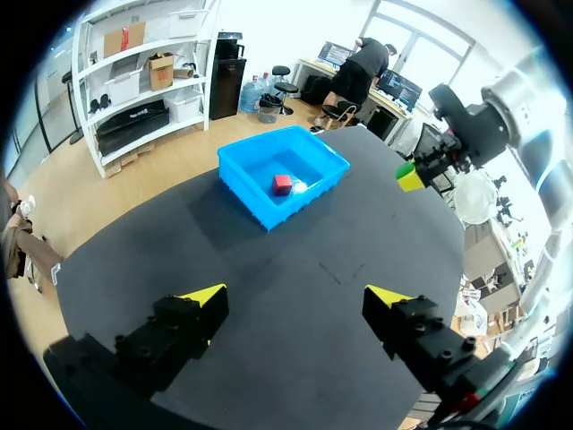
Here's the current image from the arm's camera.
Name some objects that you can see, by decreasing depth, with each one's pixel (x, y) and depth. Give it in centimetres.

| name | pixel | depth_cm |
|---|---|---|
| black bag | [315, 90] | 235.5 |
| computer monitor | [390, 82] | 185.1 |
| black stool | [283, 86] | 183.9 |
| trash can | [269, 105] | 169.6 |
| black stool | [342, 113] | 168.6 |
| white plastic box | [183, 105] | 117.5 |
| blue plastic bin | [248, 167] | 38.4 |
| red cube | [282, 184] | 34.7 |

